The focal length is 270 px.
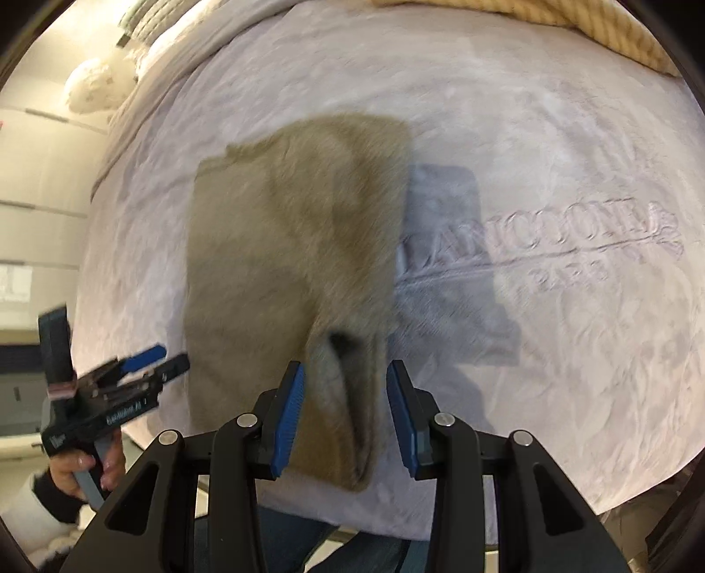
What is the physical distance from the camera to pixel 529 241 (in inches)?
5.21

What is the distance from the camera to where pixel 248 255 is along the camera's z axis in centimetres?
18.7

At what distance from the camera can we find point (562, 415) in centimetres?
10.3

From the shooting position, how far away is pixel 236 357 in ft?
0.594

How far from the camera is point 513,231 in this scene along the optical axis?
13.8 cm

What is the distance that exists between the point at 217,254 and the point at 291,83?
23.1cm

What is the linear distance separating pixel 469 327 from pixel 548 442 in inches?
3.34

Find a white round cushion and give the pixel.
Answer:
(94, 87)

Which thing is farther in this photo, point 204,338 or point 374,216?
point 204,338

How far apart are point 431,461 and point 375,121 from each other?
0.634ft

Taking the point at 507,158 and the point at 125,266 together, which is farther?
the point at 125,266

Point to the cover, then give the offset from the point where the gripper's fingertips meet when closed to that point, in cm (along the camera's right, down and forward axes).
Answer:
(551, 133), offset (15.0, -16.1, -0.1)

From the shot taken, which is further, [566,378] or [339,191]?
[339,191]

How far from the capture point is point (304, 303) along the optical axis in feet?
0.530

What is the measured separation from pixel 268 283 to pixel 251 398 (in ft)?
0.268

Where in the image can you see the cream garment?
[617, 35]

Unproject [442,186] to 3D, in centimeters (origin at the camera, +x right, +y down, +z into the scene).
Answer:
(6.2, -7.5, 16.0)

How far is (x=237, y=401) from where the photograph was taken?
17.8cm

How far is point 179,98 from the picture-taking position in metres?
0.365

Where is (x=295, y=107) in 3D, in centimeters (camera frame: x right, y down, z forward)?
(-5.7, -20.9, 23.4)
